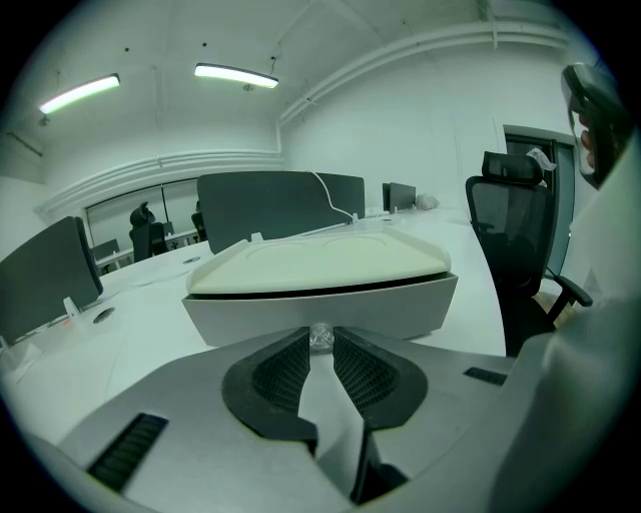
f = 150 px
1. I'd like the distance from the camera to the spot at pixel (251, 281). No need to be exact.
5 inches.
2. How much distance lies between the spot at pixel (308, 213) and the spot at pixel (211, 230), point to point? No need to be exact.
14 inches.
3. Given the spot at pixel (330, 122) and the spot at pixel (211, 230), return the one closer to the camera.
The spot at pixel (211, 230).
4. camera to the spot at pixel (355, 228) distance pls
No need to be exact.
27 inches.
5. Compared with the spot at pixel (285, 137), is the spot at pixel (354, 220) closer to the camera?
Yes.
6. Tell me the distance between the camera and the spot at pixel (308, 213). No need to be exact.
24 inches.
